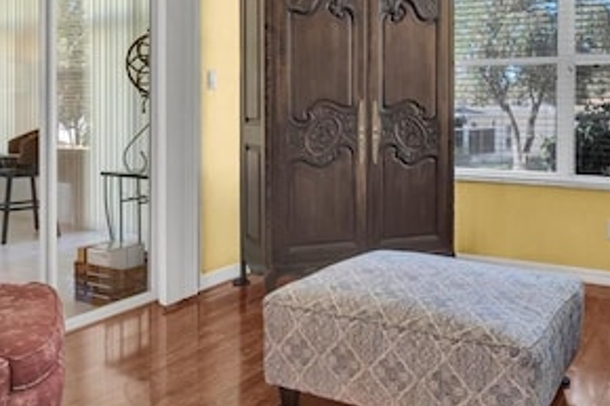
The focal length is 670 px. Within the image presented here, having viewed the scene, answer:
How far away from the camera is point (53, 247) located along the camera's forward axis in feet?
10.3

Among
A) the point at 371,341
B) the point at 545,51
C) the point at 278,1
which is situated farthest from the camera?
the point at 545,51

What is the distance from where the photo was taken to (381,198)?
3.57 metres

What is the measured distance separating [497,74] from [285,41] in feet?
5.39

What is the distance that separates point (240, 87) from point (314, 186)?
76 centimetres

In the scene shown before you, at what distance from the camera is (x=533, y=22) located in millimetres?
4014

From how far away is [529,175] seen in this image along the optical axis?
4112 millimetres

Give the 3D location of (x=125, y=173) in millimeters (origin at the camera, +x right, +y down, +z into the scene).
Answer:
(-945, -164, 3509)

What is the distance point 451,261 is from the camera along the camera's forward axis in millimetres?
2607

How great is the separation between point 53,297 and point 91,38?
162 cm

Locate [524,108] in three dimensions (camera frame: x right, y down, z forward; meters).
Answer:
(1.37, -0.60, 4.12)

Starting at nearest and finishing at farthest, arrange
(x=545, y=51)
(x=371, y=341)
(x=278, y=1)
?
(x=371, y=341)
(x=278, y=1)
(x=545, y=51)

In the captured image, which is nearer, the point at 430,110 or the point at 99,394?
the point at 99,394

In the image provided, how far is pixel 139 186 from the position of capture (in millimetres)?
3567

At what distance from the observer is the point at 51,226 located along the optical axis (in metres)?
3.11

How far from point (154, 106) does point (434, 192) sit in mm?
1583

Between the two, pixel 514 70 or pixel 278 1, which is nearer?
pixel 278 1

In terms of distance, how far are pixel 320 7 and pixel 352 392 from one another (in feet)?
6.18

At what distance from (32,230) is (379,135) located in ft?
5.75

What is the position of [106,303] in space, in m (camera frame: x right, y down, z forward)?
(-0.99, 0.49, 3.43)

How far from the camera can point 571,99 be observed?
3.96 meters

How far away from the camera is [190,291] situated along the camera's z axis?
3730mm

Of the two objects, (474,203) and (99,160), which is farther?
(474,203)
